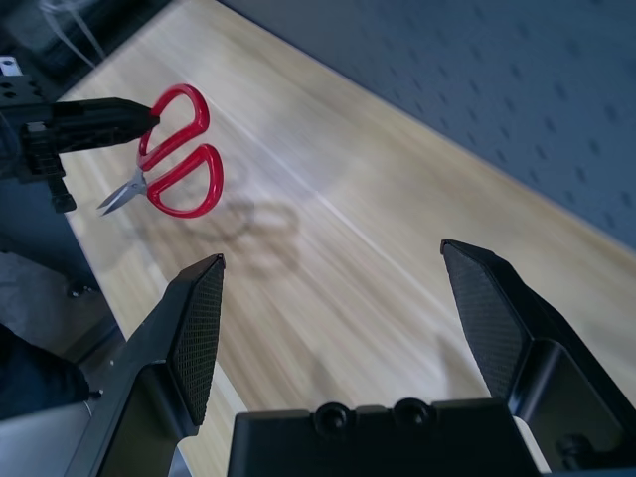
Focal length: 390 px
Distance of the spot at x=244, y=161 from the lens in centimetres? 33.3
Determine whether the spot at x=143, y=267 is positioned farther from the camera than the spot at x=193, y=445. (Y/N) Y
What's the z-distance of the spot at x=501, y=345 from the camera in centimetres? 8.9
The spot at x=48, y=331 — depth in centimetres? 106.1
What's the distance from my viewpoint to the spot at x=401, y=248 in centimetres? 25.6
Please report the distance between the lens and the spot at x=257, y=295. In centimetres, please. 27.3
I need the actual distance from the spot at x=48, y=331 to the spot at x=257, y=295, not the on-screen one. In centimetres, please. 106.7
